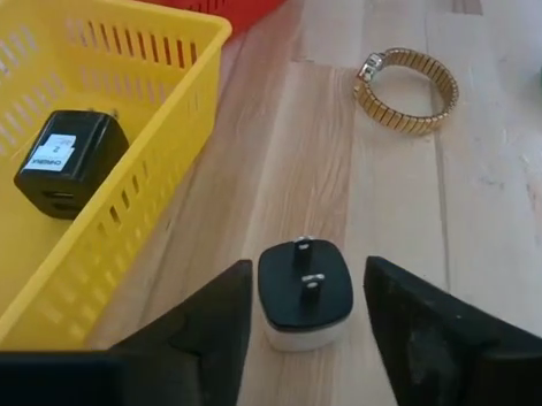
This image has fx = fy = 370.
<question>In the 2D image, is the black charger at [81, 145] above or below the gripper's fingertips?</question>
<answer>above</answer>
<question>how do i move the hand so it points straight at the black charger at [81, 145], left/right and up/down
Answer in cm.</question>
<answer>9.1 cm left, 2.9 cm up</answer>
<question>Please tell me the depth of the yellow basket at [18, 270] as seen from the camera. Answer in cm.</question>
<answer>15.6 cm</answer>
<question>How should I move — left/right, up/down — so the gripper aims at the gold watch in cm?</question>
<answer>6.3 cm right, 3.0 cm up</answer>
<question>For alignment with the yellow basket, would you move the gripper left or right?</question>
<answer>left</answer>
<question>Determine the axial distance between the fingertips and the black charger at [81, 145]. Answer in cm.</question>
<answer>5.5 cm</answer>
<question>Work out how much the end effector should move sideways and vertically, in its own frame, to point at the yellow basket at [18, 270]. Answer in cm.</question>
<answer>12.0 cm left, 2.2 cm down</answer>
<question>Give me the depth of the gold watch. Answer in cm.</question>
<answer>19.7 cm</answer>
